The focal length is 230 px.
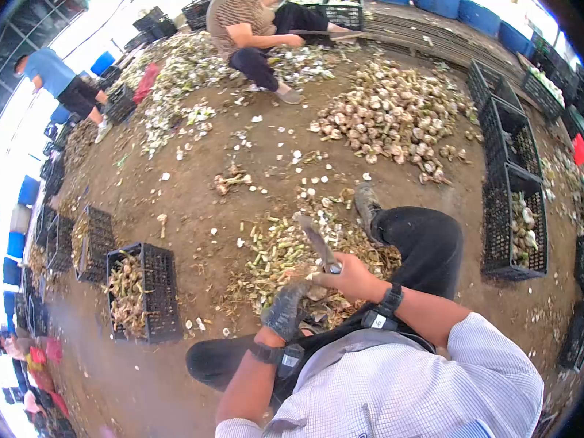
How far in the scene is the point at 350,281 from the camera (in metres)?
0.394

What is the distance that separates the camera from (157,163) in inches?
44.84

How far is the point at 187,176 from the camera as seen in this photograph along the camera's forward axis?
42.27 inches

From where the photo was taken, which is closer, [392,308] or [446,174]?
[392,308]

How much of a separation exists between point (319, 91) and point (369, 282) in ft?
3.382

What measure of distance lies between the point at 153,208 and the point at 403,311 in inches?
47.64

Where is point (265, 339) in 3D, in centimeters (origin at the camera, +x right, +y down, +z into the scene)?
(-4.5, 21.3, 35.6)

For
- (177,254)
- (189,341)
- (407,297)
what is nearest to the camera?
(407,297)

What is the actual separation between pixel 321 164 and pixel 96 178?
173.4cm

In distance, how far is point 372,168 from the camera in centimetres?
92.8

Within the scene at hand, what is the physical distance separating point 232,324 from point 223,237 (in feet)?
1.201

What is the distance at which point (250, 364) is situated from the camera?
0.343 meters

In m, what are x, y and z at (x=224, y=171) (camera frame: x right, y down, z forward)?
(-0.326, -0.233, 1.040)

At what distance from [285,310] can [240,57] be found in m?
0.992

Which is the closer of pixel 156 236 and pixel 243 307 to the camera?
pixel 243 307

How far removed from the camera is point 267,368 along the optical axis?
0.340 metres

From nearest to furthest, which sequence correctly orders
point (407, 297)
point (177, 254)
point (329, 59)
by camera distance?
point (407, 297)
point (177, 254)
point (329, 59)

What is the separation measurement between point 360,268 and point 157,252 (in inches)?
32.22

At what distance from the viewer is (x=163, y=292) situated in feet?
2.641

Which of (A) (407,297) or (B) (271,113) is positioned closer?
(A) (407,297)

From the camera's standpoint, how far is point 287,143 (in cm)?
101.2

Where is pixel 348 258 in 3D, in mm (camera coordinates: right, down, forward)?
(107, 74, 411)

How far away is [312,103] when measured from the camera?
105.7cm
